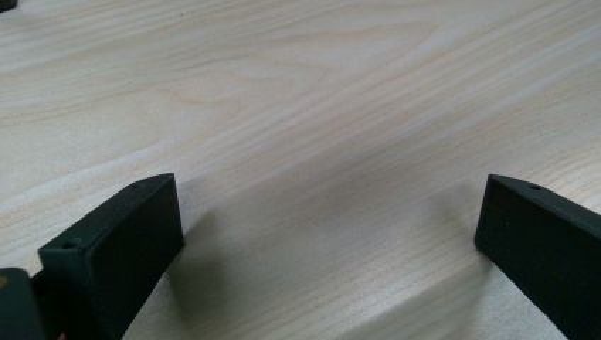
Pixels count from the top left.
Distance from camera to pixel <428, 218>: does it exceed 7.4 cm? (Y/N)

Y.

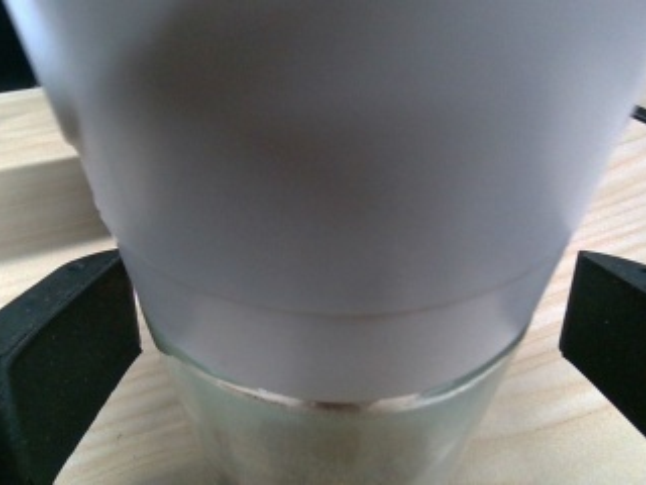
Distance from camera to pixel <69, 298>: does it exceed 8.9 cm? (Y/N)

N.

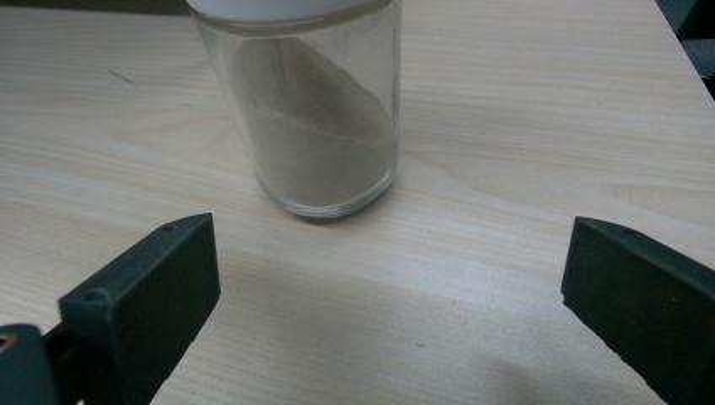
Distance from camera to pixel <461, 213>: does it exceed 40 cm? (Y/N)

N.

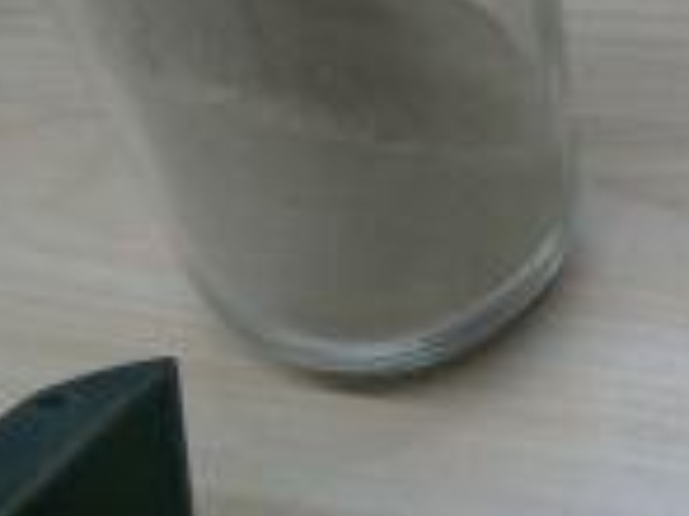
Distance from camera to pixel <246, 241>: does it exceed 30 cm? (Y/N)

N.

